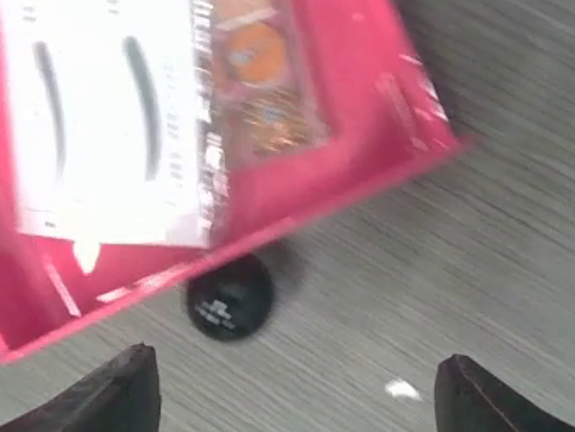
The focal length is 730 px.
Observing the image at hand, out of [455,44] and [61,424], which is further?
[455,44]

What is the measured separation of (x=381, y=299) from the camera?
0.808 feet

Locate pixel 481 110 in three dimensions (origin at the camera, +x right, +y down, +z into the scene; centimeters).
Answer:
(6.0, -3.2, 22.8)

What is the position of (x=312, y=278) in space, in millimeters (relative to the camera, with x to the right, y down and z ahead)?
(9, 22, 253)

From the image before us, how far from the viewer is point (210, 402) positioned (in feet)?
0.898

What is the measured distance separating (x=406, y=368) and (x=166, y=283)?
0.086m

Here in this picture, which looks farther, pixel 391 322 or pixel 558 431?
pixel 391 322

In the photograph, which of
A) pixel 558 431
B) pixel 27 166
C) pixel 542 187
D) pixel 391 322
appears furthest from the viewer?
pixel 27 166

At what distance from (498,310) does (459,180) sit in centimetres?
4.4

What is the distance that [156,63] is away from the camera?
0.237 m

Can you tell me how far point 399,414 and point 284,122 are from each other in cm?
10.7

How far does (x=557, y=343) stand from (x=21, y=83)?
0.201 m

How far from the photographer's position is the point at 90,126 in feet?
0.823

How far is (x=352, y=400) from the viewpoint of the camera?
10.04 inches

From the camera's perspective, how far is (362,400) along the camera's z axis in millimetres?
254

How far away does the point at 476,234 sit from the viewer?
0.764ft

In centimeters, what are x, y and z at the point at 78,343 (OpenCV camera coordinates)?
(-8.3, 5.1, 29.0)

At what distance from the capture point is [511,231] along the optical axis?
229 millimetres

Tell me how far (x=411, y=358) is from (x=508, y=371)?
3.2 centimetres

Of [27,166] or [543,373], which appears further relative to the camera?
[27,166]

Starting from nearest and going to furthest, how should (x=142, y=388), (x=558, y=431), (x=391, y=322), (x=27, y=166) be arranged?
(x=558, y=431)
(x=142, y=388)
(x=391, y=322)
(x=27, y=166)

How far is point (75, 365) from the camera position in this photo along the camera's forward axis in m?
0.292

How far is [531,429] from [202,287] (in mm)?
144
